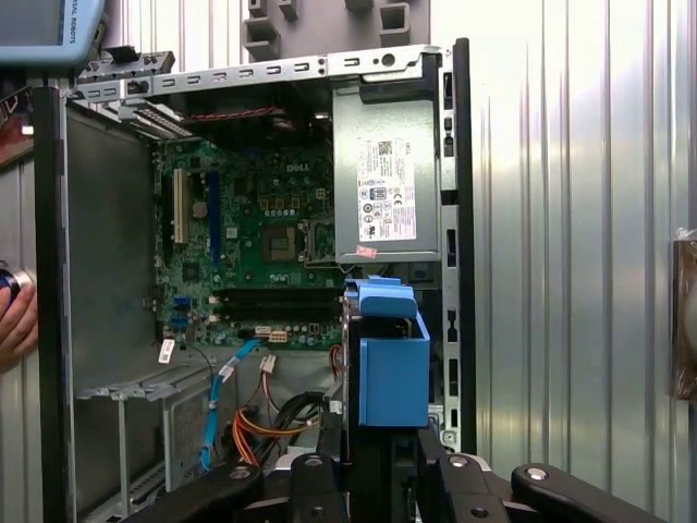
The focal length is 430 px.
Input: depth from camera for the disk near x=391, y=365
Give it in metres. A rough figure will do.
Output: 0.12
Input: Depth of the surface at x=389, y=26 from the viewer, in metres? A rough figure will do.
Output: 0.45
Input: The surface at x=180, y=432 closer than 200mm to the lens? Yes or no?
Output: no
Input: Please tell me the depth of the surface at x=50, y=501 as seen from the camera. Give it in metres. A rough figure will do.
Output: 0.36
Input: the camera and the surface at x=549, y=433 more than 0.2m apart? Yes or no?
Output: yes
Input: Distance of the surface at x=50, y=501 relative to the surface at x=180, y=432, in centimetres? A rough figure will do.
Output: 11
